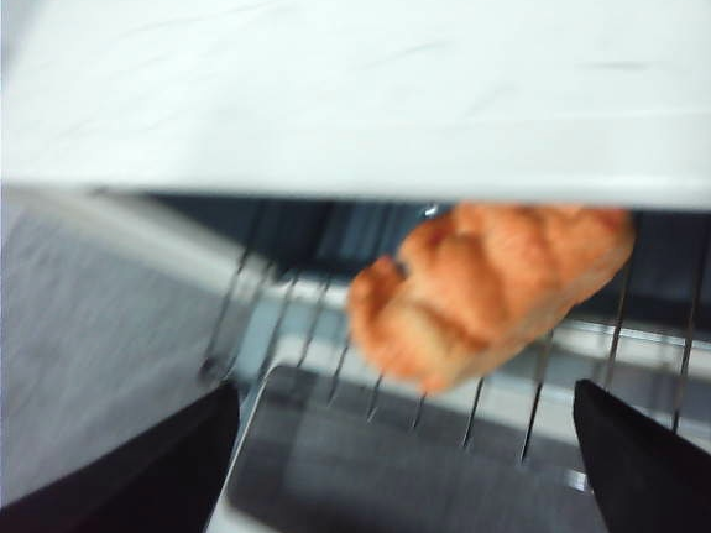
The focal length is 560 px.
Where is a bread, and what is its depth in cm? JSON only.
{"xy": [489, 287], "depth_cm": 18.1}
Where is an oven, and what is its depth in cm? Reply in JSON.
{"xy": [396, 83], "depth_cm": 11.2}
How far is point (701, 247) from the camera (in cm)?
24.4
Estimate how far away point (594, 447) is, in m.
0.110
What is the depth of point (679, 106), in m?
0.080
